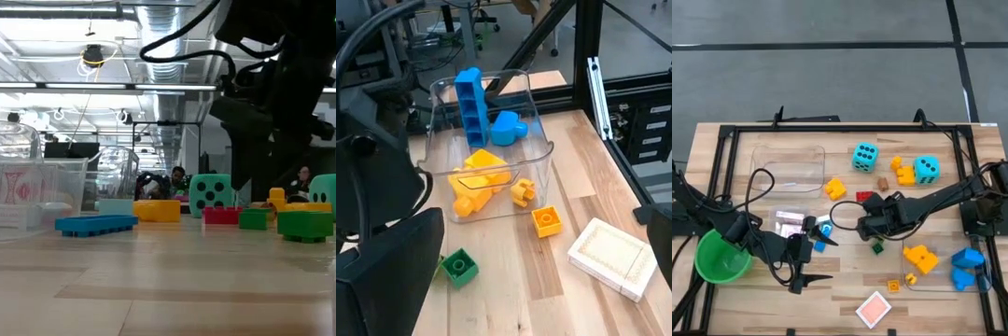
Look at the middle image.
- the small orange brick seen at (546, 221) less than 100 mm from the end effector fingertips
- No
